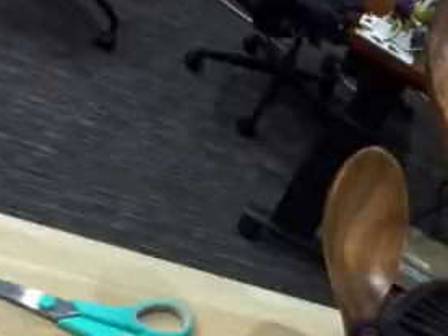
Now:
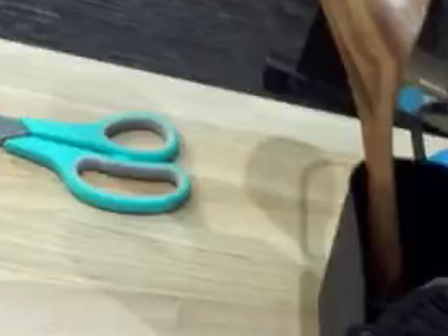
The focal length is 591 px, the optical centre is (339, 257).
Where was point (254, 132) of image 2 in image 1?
[251, 317]
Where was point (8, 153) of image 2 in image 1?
[59, 329]
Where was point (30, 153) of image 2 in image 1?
[77, 330]
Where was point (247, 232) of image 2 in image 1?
out of view
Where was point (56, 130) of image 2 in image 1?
[98, 312]
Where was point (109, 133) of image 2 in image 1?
[139, 315]
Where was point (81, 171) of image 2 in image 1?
out of view
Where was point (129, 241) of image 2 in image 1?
out of view
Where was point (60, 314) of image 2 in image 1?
out of view
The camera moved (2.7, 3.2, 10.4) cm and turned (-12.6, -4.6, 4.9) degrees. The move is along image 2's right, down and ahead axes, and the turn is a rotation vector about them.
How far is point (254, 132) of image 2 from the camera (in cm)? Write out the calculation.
In image 1: (251, 317)
Lens distortion: small
With the camera's turn undone = (251, 317) rotated by (12.6, 4.6, -4.9) degrees = (299, 192)
Parallax in y = 192 - 132 = 60 px
Pixels from centre = 192 - 257 = -65 px
Depth = (focal length * move down - pixels from centre * move ahead) / parallax = (591 * 3.2 - (-65) * 10.4) / 60 = (1891.2 - (-676)) / 60 = 2567.2 / 60 = 42.8 cm
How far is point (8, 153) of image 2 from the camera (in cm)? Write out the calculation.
In image 1: (59, 329)
Lens distortion: small
With the camera's turn undone = (59, 329) rotated by (12.6, 4.6, -4.9) degrees = (118, 219)
Parallax in x = 118 - 8 = 110 px
Pixels from centre = 118 - 339 = -221 px
Depth = (focal length * move right - pixels from centre * move ahead) / parallax = (591 * 2.7 - (-221) * 10.4) / 110 = (1595.7 - (-2298.4)) / 110 = 3894.1 / 110 = 35.4 cm
